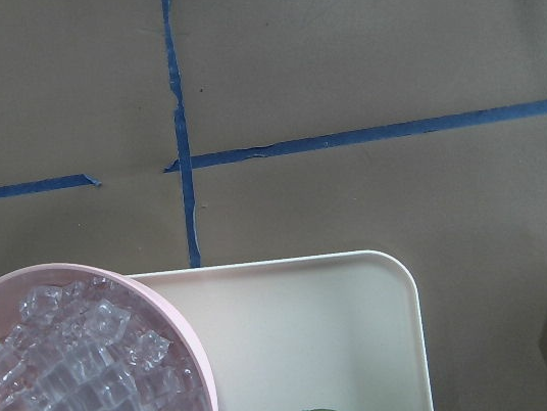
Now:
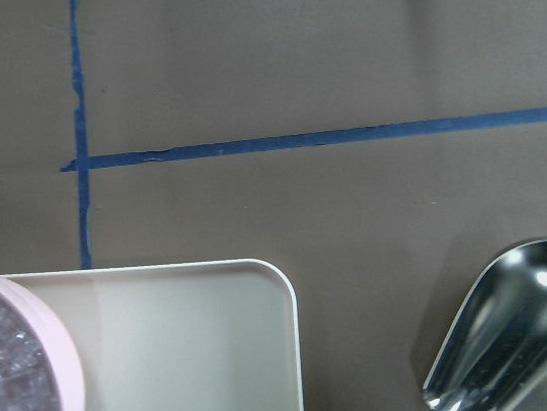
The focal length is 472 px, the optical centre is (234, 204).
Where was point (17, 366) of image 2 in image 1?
[149, 364]
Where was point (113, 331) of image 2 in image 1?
[228, 328]
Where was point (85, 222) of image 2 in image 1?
[192, 221]
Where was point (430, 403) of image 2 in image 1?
out of view
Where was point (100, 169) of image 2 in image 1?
[203, 168]
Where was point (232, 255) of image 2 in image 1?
[344, 247]
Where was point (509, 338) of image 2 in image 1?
out of view
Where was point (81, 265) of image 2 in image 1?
[190, 264]
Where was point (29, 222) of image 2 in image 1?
[135, 224]
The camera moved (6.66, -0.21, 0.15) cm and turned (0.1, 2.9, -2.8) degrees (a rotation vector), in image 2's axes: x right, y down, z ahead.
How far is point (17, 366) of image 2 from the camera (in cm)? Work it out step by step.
Match in image 1: (149, 364)
Lens distortion: small
Corrected for the turn = (149, 364) rotated by (-0.1, -2.9, 2.8) degrees = (116, 362)
Disparity in x = 116 - 17 = 99 px
Pixels from centre = 116 - 234 = -118 px
Depth = (focal length × move right - pixels from centre × move ahead) / disparity = (472 × 6.66 - (-118) × 0.15) / 99 = (3143.52 - (-17.7)) / 99 = 3161.22 / 99 = 31.9 cm
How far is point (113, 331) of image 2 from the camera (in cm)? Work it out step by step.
Match in image 1: (228, 328)
Lens distortion: small
Corrected for the turn = (228, 328) rotated by (-0.1, -2.9, 2.8) degrees = (198, 328)
Disparity in x = 198 - 113 = 85 px
Pixels from centre = 198 - 234 = -36 px
Depth = (focal length × move right - pixels from centre × move ahead) / disparity = (472 × 6.66 - (-36) × 0.15) / 85 = (3143.52 - (-5.4)) / 85 = 3148.92 / 85 = 37.0 cm
